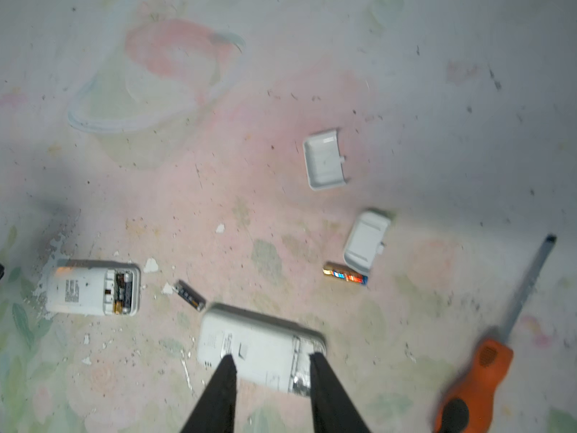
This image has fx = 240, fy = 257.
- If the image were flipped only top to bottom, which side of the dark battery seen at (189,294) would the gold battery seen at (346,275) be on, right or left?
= right
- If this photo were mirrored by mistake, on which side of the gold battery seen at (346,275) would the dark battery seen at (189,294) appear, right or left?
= right
